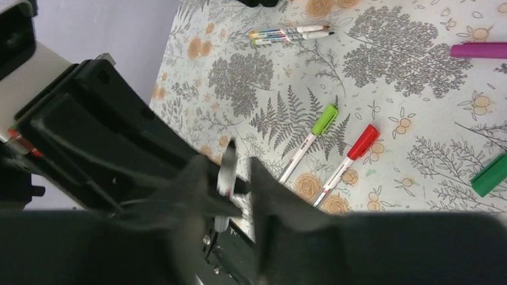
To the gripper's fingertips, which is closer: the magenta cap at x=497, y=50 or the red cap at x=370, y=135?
The red cap.
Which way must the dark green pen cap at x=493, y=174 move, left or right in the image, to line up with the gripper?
Left.
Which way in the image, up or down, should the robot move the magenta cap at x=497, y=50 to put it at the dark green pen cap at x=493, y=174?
Down.
